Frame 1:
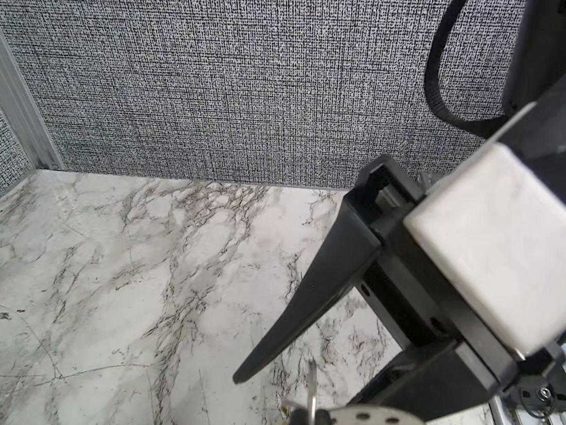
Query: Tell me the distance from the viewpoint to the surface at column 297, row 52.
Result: ~55 centimetres
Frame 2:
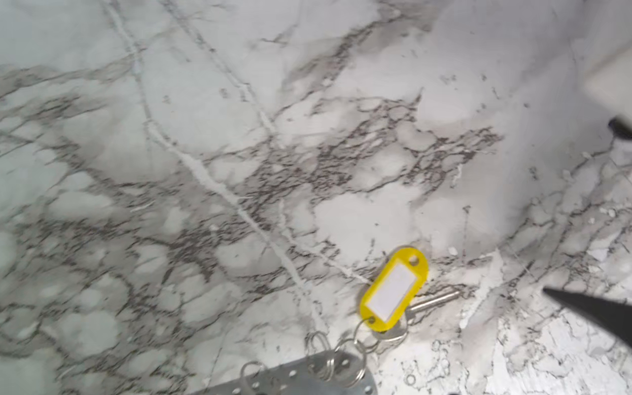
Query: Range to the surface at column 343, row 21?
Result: ~23 centimetres
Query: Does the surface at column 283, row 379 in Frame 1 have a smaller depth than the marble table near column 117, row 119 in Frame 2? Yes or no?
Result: No
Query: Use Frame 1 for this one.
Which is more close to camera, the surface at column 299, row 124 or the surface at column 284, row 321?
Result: The surface at column 284, row 321
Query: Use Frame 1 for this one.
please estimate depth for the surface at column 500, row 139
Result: ~6 centimetres
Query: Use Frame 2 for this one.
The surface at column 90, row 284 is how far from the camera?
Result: ~20 centimetres
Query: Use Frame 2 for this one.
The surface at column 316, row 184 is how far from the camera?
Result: ~20 centimetres
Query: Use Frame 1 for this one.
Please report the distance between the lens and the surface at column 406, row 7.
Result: ~50 centimetres
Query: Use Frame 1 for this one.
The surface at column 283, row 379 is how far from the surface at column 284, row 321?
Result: ~25 centimetres
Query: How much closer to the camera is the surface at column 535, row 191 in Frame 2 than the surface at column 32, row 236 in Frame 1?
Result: 33 centimetres
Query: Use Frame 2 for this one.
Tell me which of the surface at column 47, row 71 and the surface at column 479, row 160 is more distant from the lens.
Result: The surface at column 47, row 71
